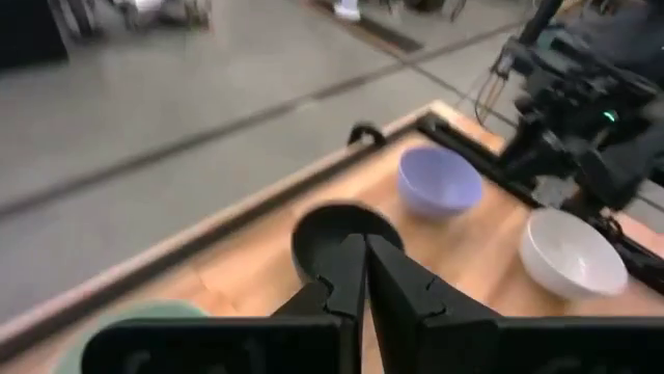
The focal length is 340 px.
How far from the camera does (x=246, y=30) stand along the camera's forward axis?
114.67 inches

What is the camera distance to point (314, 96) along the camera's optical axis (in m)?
2.397

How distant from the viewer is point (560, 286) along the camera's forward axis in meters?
0.483

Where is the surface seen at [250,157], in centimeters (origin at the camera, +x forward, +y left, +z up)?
(183.6, 46.0, 18.0)

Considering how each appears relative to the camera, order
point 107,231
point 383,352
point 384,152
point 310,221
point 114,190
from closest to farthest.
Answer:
point 383,352, point 310,221, point 384,152, point 107,231, point 114,190

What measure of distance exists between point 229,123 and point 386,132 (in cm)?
150.0

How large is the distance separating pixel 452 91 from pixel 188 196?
2.240 metres

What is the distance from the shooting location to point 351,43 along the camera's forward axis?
3.137 m

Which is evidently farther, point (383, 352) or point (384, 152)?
point (384, 152)

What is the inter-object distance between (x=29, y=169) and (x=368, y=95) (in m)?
2.038

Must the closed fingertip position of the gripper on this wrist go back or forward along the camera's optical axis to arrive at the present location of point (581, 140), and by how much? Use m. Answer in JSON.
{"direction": "forward", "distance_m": 0.255}

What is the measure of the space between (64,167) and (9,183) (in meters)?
0.196

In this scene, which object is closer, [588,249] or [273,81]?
[588,249]

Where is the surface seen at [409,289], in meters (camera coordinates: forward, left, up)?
(0.068, -0.015, -0.020)

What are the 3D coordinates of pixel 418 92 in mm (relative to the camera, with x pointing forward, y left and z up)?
(2686, -671, 779)

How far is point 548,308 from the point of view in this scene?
1.683 ft

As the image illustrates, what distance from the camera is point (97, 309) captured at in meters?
0.381

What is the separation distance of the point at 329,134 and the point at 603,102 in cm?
178.9

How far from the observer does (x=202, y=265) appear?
44.8 centimetres

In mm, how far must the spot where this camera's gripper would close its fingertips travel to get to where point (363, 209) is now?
371

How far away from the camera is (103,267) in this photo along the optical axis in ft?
4.102

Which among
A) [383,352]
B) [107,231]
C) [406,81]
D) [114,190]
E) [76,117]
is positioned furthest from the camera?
[406,81]

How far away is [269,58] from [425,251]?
8.155 ft

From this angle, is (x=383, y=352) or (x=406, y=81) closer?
(x=383, y=352)

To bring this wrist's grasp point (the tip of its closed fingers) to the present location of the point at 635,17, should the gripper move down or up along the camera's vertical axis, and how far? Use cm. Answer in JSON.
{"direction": "up", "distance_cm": 19.3}

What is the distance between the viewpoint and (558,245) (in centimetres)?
56.6

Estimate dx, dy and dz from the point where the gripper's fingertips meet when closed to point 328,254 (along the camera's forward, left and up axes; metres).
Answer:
(0.371, 0.019, -0.072)
